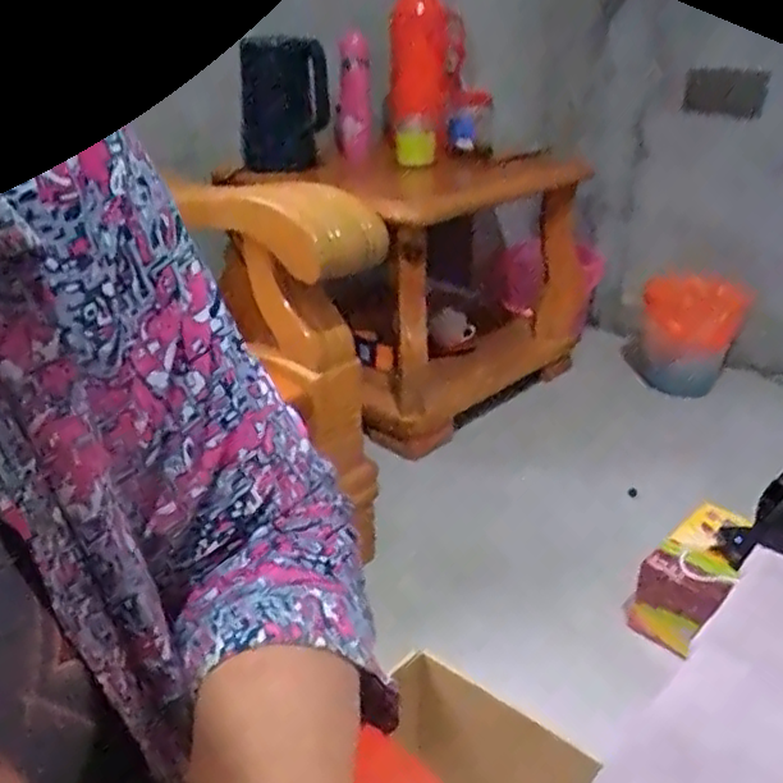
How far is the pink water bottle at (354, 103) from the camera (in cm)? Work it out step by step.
Opposite edges: (354, 30), (353, 161)
Real size ≈ 27.4 cm
Apparent size = √((354 − 353)² + (161 − 30)²) = 131 px
Focal length ≈ 760 px
Distance = focal length × real size ÷ apparent size = 760 × 27.4 ÷ 131 = 159.0 cm
